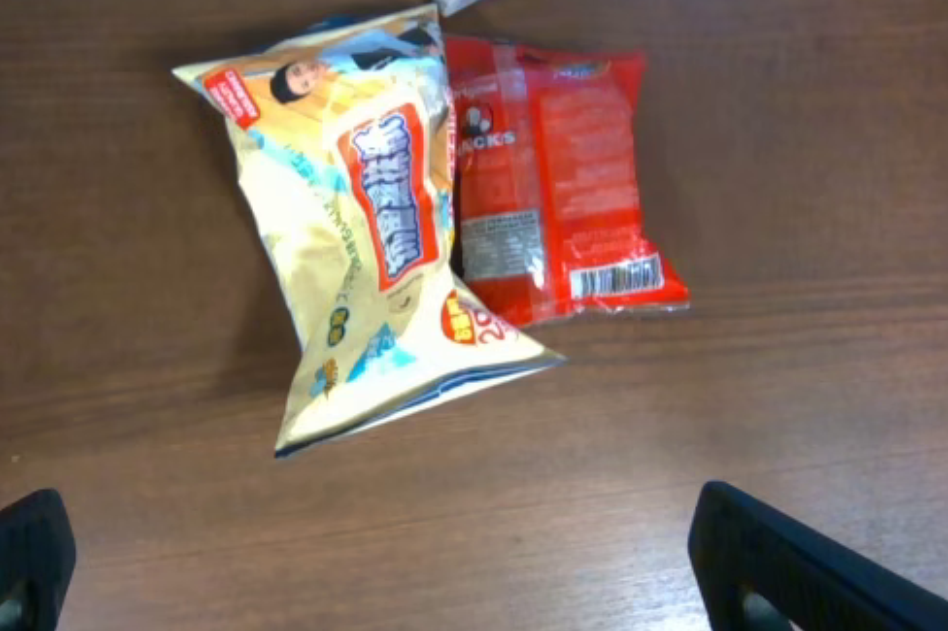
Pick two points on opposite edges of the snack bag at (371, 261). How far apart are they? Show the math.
Real span ≈ 18.2 cm
Edge pixels: (299, 37), (419, 408)
Apparent span = √((419 − 299)² + (408 − 37)²) = 390 px
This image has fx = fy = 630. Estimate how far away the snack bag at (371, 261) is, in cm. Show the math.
Distance = focal length × real span ÷ apparent span = 630 × 18.2 ÷ 390 = 29.4 cm
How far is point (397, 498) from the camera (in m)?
0.324
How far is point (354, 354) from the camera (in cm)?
27.1
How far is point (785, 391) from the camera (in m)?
0.353
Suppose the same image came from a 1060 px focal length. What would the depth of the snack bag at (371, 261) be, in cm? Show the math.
Distance = focal length × real span ÷ apparent span = 1060 × 18.2 ÷ 390 = 49.5 cm
